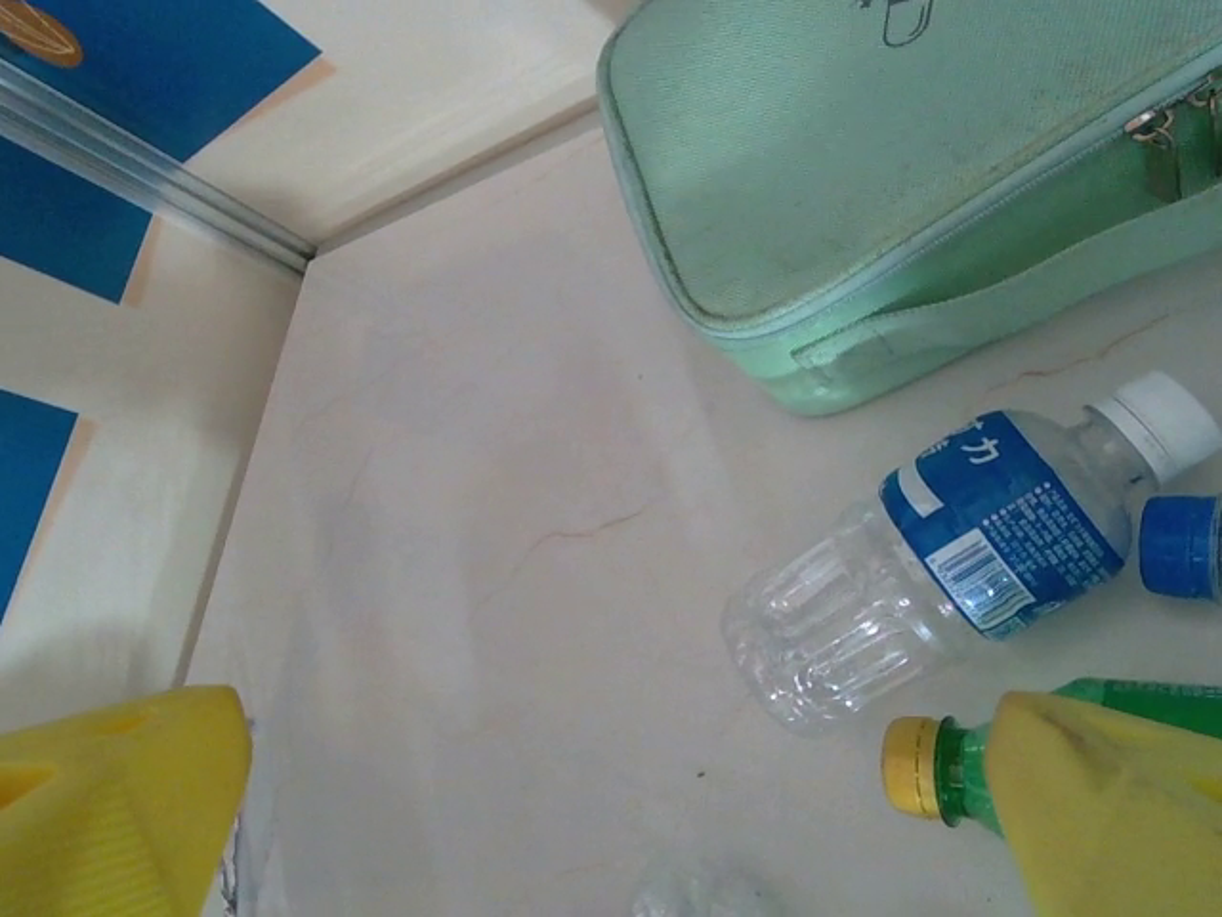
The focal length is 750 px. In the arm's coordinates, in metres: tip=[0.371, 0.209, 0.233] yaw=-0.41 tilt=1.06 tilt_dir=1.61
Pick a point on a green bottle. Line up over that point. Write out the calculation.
Green bottle: pixel (930, 759)
Where the gripper would land: (1014, 779)
Gap right in the image ≈ -0.013 m
Gap up in the image ≈ 0.004 m
Image right, in the arm's axes = (cos(yaw), sin(yaw)) = (cos(-0.41), sin(-0.41)) = (0.917, -0.399)
Image up, in the arm's axes = (-sin(yaw), cos(yaw)) = (0.399, 0.917)
Move = gap right × image right + gap up × image up = -0.013 × (0.917, -0.399) + 0.004 × (0.399, 0.917) = (-0.010, 0.009) m
New position = tip + move = (0.371, 0.209) + (-0.010, 0.009) = (0.361, 0.218) m
Length of the move = √((-0.010)² + 0.009²) = 0.013 m
Lined up already (within 0.02 m)? 0.013 < 0.02, so yes
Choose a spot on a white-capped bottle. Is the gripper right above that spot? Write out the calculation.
White-capped bottle: pixel (1007, 520)
Where the gripper would land: (1014, 779)
Gap right in the image ≈ 0.025 m
Gap up in the image ≈ 0.068 m
Image right, in the arm's axes = (cos(yaw), sin(yaw)) = (cos(-0.41), sin(-0.41)) = (0.917, -0.399)
Image up, in the arm's axes = (-sin(yaw), cos(yaw)) = (0.399, 0.917)
Move = gap right × image right + gap up × image up = 0.025 × (0.917, -0.399) + 0.068 × (0.399, 0.917) = (0.050, 0.052) m
New position = tip + move = (0.371, 0.209) + (0.050, 0.052) = (0.421, 0.261) m
Length of the move = √(0.050² + 0.052²) = 0.072 m
Lined up (within 0.02 m)? 0.072 ≥ 0.02, so no
